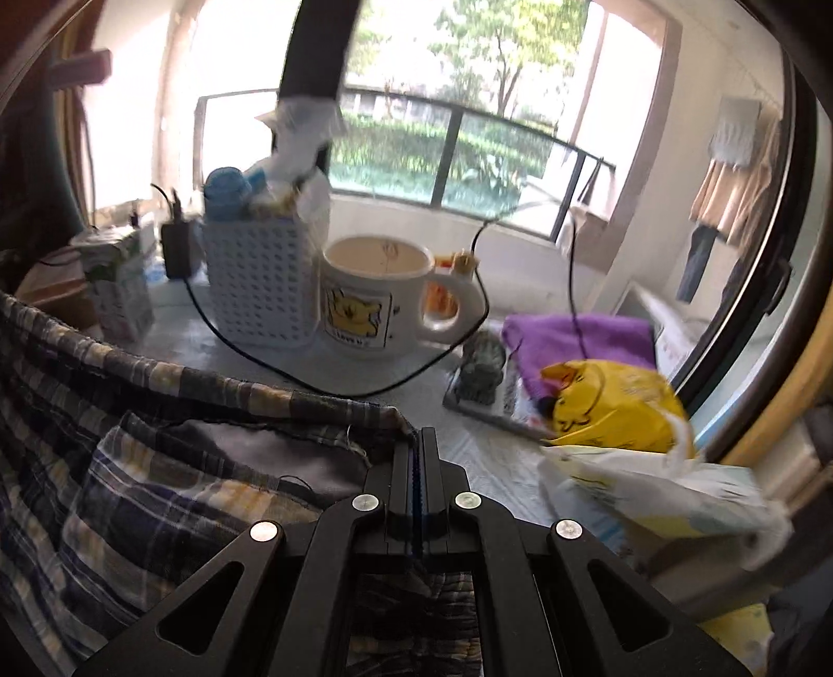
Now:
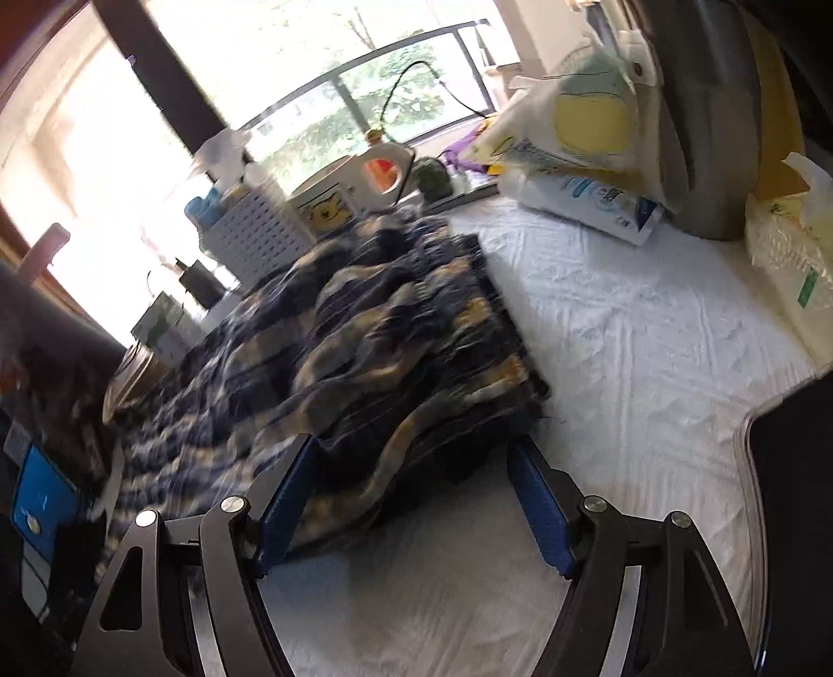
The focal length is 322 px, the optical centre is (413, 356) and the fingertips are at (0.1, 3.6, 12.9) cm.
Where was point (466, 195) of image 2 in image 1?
[502, 419]
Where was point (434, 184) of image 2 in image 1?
[481, 387]
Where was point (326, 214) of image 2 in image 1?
[352, 314]
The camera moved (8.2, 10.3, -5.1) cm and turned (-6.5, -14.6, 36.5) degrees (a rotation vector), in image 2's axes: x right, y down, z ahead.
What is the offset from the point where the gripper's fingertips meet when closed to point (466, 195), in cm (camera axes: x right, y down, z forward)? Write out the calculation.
Same point in image 1: (502, 419)
Lens distortion: large, but it mostly cancels out here
Corrected for the turn = (502, 419) rotated by (6.5, 14.6, -36.5) degrees = (605, 289)
Parallax in x = 605 − 466 = 139 px
Pixels from centre = 605 − 413 = 192 px
Depth = (focal length × move right − pixels from centre × move ahead) / parallax = (322 × 8.2 − 192 × (-5.1)) / 139 = (2640.4 − (-979.2)) / 139 = 3619.6 / 139 = 26.0 cm
Right of the camera ≈ 4.7 cm
Down from the camera ≈ -14.4 cm
From the fingertips = (right, down, depth) − fingertips = (4.7, -14.4, 26.0) − (0.1, 3.6, 12.9) = (4.6, -18.0, 13.1) cm
Between the fingers? no
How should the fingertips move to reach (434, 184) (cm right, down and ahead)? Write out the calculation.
Same point in image 1: (481, 387)
Lens distortion: large, but it mostly cancels out here
Corrected for the turn = (481, 387) rotated by (6.5, 14.6, -36.5) degrees = (562, 276)
Parallax in x = 562 − 434 = 128 px
Pixels from centre = 562 − 413 = 149 px
Depth = (focal length × move right − pixels from centre × move ahead) / parallax = (322 × 8.2 − 149 × (-5.1)) / 128 = (2640.4 − (-759.9)) / 128 = 3400.3 / 128 = 26.6 cm
Right of the camera ≈ 1.9 cm
Down from the camera ≈ -15.8 cm
From the fingertips = (right, down, depth) − fingertips = (1.9, -15.8, 26.6) − (0.1, 3.6, 12.9) = (1.8, -19.4, 13.7) cm
Between the fingers? no
